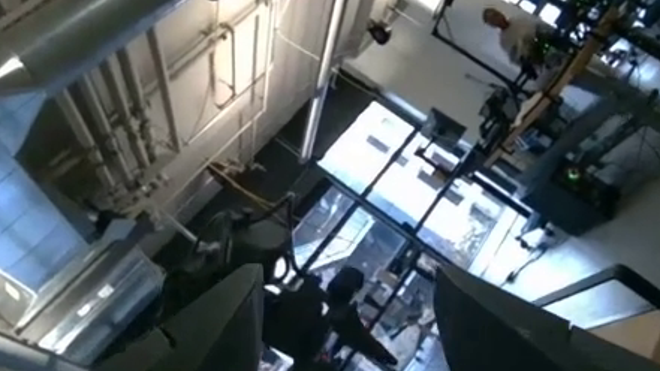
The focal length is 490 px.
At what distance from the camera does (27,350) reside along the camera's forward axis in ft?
8.790

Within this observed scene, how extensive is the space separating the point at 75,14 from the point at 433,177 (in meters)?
3.299

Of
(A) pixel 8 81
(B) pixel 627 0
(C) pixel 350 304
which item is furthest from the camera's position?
(B) pixel 627 0

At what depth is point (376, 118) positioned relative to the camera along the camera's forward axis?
480.3 centimetres

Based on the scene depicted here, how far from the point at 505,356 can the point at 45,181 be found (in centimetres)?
338.7

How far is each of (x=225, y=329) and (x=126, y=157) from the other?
12.195 feet

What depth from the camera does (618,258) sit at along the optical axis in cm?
279.1

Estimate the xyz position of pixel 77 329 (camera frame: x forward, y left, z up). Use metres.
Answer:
(3.633, 1.957, -1.116)

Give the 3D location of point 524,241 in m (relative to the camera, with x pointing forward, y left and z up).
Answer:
(4.124, -1.633, -0.475)

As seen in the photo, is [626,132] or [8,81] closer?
[8,81]

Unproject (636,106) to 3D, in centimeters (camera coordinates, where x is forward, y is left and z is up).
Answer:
(305.5, -188.7, 48.2)

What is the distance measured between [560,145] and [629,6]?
159.9 cm

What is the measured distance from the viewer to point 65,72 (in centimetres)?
203.8

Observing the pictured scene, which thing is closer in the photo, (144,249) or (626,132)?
(626,132)

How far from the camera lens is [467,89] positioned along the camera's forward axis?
4.484 meters

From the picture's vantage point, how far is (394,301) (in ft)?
14.039

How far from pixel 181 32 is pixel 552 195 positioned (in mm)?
2802

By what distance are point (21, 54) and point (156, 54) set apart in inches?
49.40

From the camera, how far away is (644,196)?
9.934ft

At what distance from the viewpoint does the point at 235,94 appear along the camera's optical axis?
4.221m

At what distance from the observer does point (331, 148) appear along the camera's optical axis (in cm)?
484.2

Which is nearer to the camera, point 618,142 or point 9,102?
point 9,102

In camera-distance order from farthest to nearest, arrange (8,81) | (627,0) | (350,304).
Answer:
(627,0)
(8,81)
(350,304)
